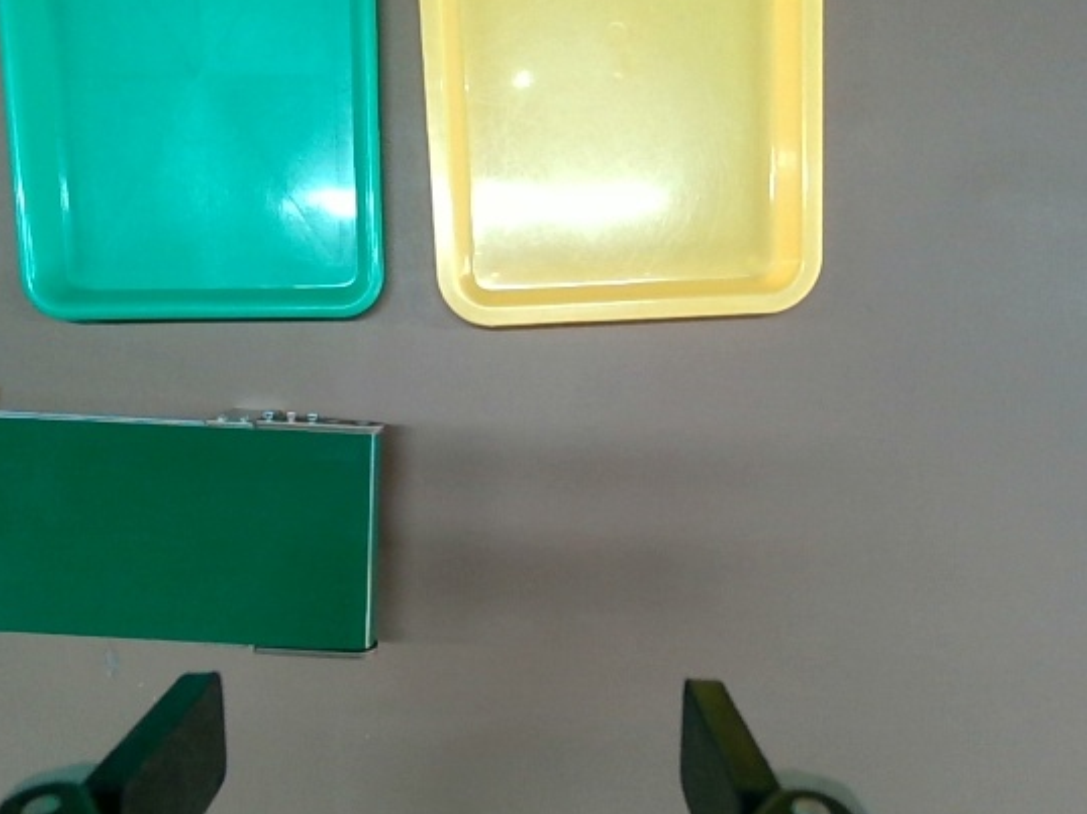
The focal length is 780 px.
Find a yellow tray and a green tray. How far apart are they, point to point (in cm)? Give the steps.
Yellow tray: pixel (625, 75), depth ≈ 54.1 cm
Green tray: pixel (190, 65), depth ≈ 54.2 cm
Difference in the image plane ≈ 30.3 cm
Depth difference = 54.2 - 54.1 = 0.1 cm
Straight-line distance = √(difference in the image plane² + depth difference²) = √(30.3² + 0.1²) = 30.3 cm
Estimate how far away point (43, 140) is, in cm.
54.2
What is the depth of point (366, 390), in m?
0.57
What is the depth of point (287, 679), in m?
0.60
